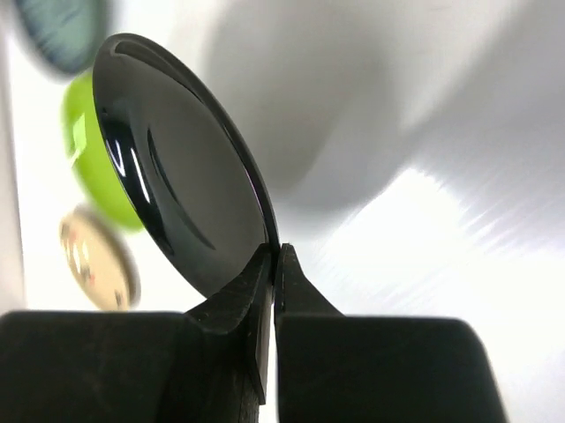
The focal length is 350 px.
the depth at the spot at pixel x=304, y=378? (Unit: millimeters)
30mm
distance camera the glossy black round saucer located at x=177, y=167
(Unit: millimeters)
173mm
what is distance of the spot at pixel x=28, y=206 to the camera
(Unit: millimeters)
552mm
Range to the spot at pixel x=64, y=262? (Unit: millimeters)
551mm
Determine whether the spot at pixel x=505, y=44 is located at a distance greater than 60mm from the camera. Yes or no?
yes
